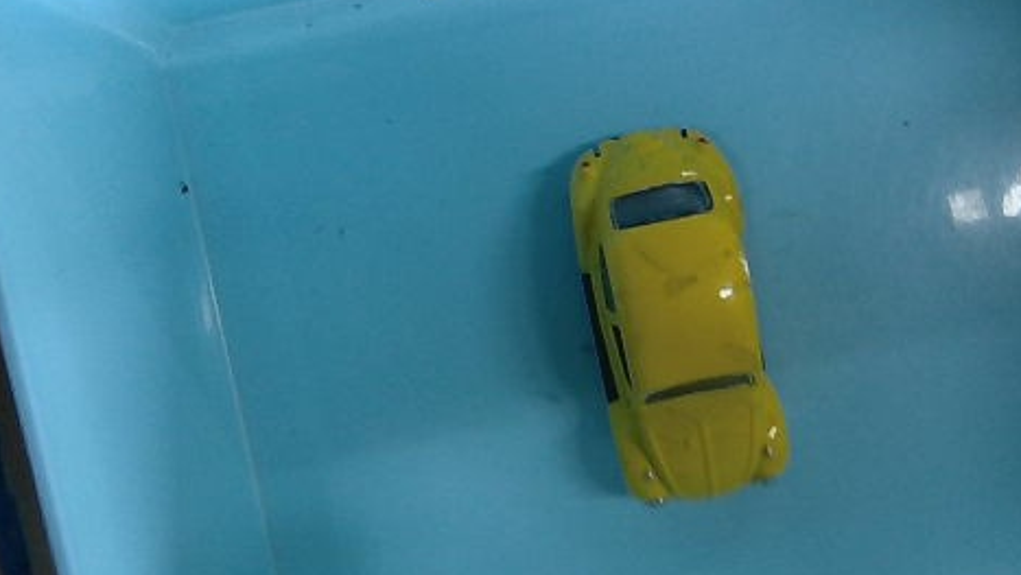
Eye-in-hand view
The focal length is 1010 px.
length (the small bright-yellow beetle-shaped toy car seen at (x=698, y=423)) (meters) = 0.103
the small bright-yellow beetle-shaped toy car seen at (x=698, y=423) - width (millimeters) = 45
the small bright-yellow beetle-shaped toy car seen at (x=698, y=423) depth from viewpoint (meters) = 0.279
